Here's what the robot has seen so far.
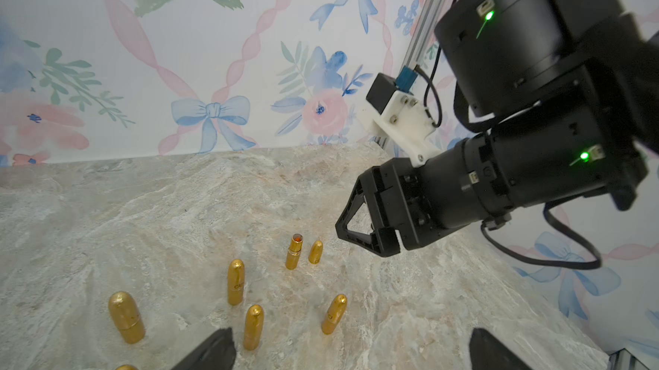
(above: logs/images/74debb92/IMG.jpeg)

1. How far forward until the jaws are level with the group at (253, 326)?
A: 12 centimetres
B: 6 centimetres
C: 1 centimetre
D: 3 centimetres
A
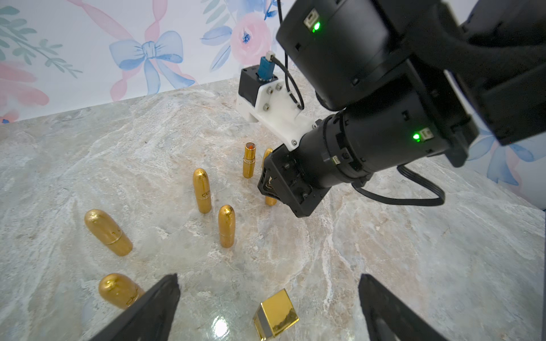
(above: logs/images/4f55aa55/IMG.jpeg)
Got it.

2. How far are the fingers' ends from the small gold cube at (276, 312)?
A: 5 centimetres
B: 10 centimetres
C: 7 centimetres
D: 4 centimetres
C
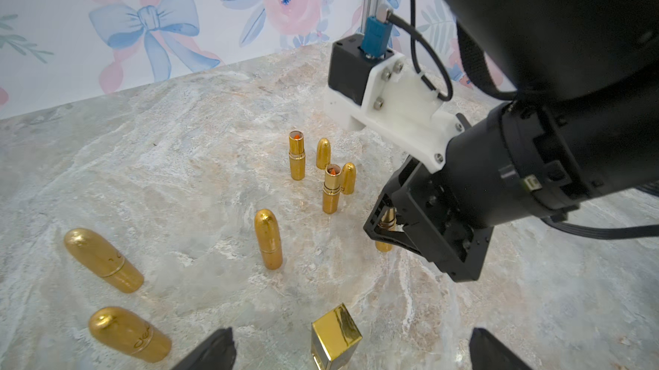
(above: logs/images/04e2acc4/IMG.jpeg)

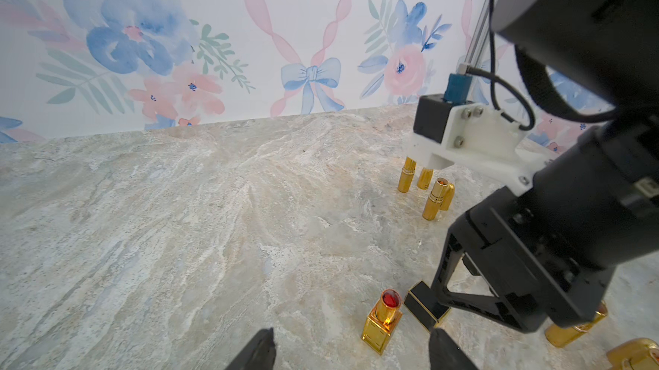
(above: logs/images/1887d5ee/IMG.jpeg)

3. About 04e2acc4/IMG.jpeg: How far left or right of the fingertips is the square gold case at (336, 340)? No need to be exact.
1 centimetre left
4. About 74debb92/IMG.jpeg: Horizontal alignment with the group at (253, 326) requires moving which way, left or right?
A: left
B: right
A
